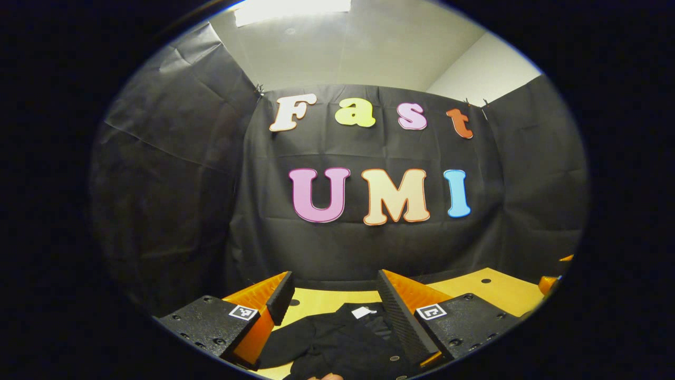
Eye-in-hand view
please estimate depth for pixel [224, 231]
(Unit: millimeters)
686 mm
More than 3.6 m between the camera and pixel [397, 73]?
no
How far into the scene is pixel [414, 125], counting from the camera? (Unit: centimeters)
80.0 cm
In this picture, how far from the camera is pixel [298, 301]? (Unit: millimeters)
468 mm
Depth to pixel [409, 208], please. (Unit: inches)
28.9 in
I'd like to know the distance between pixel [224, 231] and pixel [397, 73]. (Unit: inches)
99.0 in
